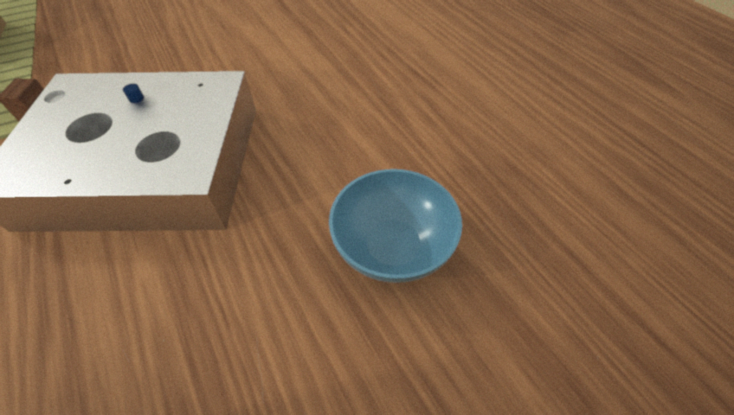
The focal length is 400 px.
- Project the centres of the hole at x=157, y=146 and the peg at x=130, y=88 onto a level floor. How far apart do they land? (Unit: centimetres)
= 8.1
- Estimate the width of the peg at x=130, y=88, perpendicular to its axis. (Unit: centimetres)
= 1.5
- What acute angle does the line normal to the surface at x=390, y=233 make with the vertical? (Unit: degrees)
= 0
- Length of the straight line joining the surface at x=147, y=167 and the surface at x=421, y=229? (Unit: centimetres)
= 24.6
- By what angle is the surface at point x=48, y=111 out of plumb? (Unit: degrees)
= 90
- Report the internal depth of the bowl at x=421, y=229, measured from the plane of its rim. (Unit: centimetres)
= 3.7
